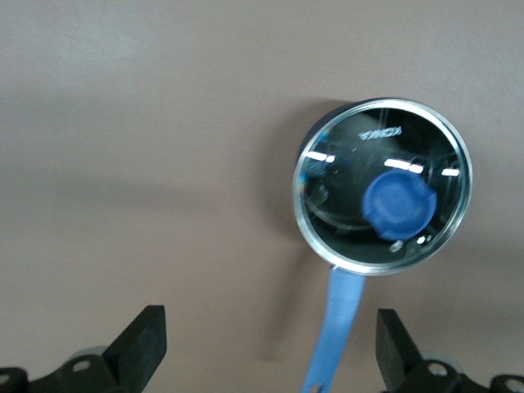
Scanning upward from the bottom edge of the image, which of the lid at [337, 166] or the handle at [332, 342] do you hit first?

the handle

If the photo is trimmed a little at a time from the top, which of the lid at [337, 166] or the handle at [332, 342] gets cut off first?

the lid

